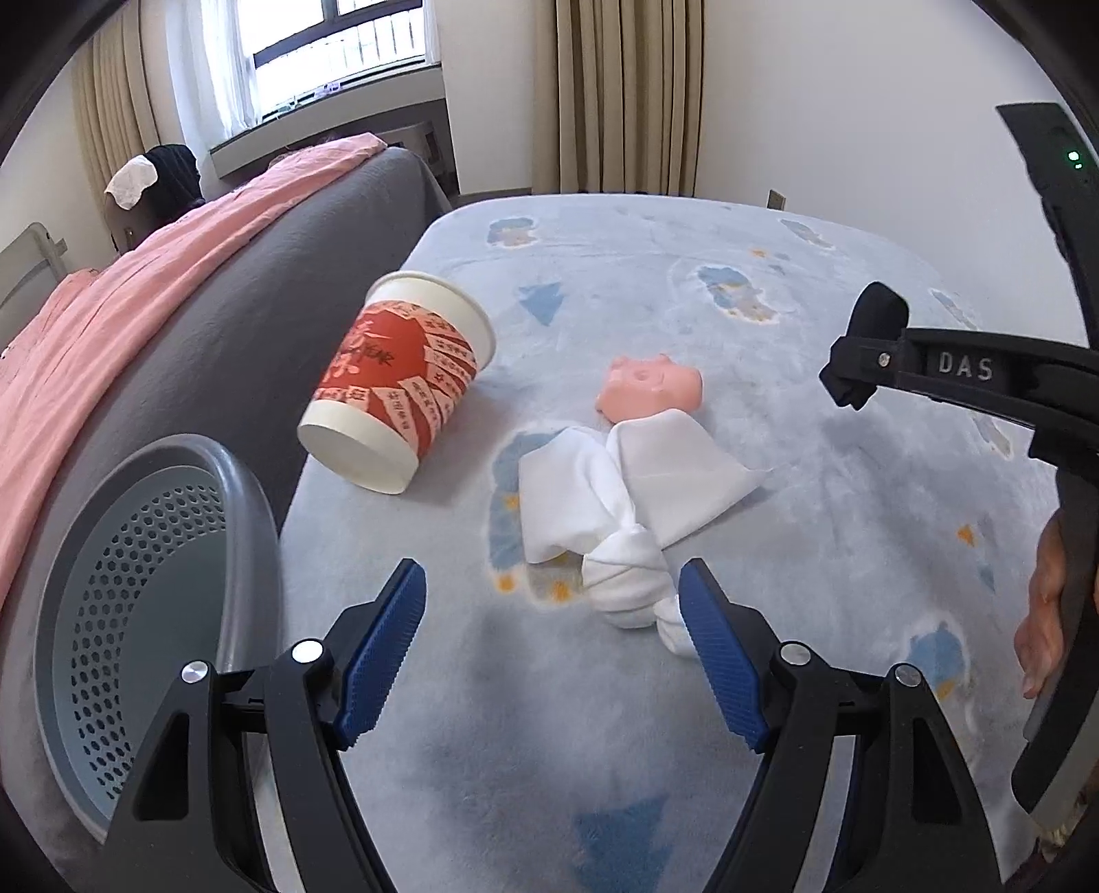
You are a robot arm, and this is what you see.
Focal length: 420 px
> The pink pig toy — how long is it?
0.046 meters
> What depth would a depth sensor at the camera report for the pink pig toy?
0.178 meters
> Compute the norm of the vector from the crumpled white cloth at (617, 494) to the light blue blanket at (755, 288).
0.249 meters
